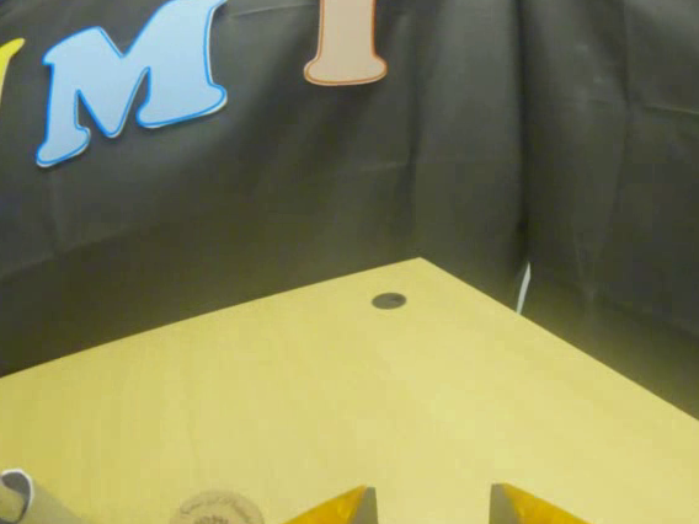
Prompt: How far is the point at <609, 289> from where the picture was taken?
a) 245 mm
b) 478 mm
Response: b

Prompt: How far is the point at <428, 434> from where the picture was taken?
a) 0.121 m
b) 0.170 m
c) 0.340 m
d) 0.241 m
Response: c

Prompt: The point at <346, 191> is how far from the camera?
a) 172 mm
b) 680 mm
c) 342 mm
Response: b

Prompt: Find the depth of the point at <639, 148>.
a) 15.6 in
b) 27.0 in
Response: a

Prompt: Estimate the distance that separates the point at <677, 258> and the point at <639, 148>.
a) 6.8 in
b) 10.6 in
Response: a

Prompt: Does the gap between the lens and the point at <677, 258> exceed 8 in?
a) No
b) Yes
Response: b

